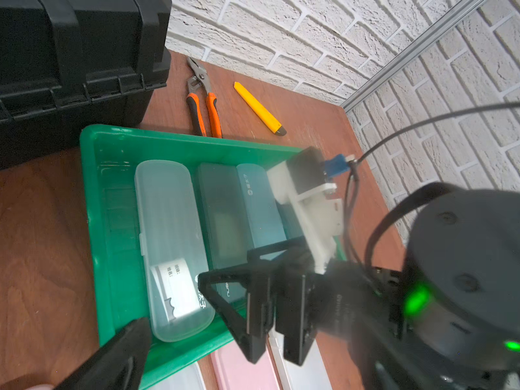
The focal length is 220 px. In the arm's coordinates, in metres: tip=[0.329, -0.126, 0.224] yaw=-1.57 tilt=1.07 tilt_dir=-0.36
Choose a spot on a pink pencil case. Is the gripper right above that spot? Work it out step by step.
Pink pencil case: pixel (239, 374)
Spot straight below the gripper: (154, 326)
Gap right in the picture ≈ 0.109 m
Gap up in the picture ≈ -0.051 m
Picture right, in the arm's axes = (cos(yaw), sin(yaw)) = (cos(-1.57), sin(-1.57)) = (0.001, -1.000)
Picture up, in the arm's axes = (-sin(yaw), cos(yaw)) = (1.000, 0.001)
Move = gap right · picture right + gap up · picture up = 0.109 · (0.001, -1.000) + (-0.051) · (1.000, 0.001) = (-0.051, -0.109) m
Goal = tip + move = (0.329, -0.126) + (-0.051, -0.109) = (0.278, -0.235) m
Length of the move = √((-0.051)² + (-0.109)²) = 0.120 m
Lined up (within 0.02 m)? 0.120 ≥ 0.02, so no
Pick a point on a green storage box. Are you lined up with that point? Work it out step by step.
Green storage box: pixel (115, 148)
Spot straight below the gripper: (154, 326)
Gap right in the picture ≈ -0.089 m
Gap up in the picture ≈ 0.178 m
Picture right, in the arm's axes = (cos(yaw), sin(yaw)) = (cos(-1.57), sin(-1.57)) = (0.001, -1.000)
Picture up, in the arm's axes = (-sin(yaw), cos(yaw)) = (1.000, 0.001)
Move = gap right · picture right + gap up · picture up = -0.089 · (0.001, -1.000) + 0.178 · (1.000, 0.001) = (0.178, 0.089) m
Goal = tip + move = (0.329, -0.126) + (0.178, 0.089) = (0.507, -0.037) m
Length of the move = √(0.178² + 0.089²) = 0.199 m
Lined up (within 0.02 m)? 0.199 ≥ 0.02, so no
